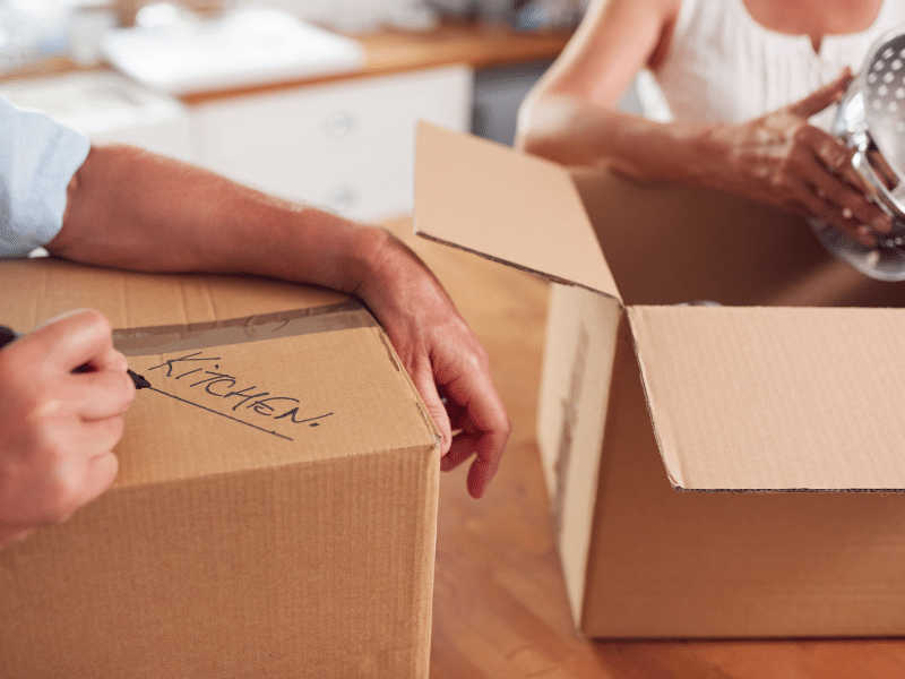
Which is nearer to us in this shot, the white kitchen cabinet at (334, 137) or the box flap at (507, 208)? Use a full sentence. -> Measured from the camera, the closer of the white kitchen cabinet at (334, 137) and the box flap at (507, 208) is the box flap.
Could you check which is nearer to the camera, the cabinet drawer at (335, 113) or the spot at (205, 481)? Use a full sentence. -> Between the spot at (205, 481) and the cabinet drawer at (335, 113), the nearer to the camera turns out to be the spot at (205, 481).
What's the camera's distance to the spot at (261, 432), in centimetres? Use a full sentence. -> From the viewpoint of this photo, the spot at (261, 432) is 76.7 cm away.
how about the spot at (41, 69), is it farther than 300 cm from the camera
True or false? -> False
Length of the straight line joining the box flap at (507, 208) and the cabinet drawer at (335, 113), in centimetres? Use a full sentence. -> Measured point to point, the box flap at (507, 208) and the cabinet drawer at (335, 113) are 163.5 cm apart.
